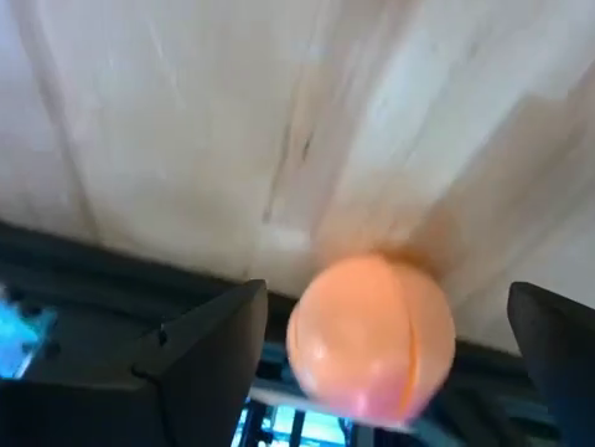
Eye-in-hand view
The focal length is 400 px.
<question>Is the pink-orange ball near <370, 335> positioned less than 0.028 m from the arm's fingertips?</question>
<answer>Yep.</answer>
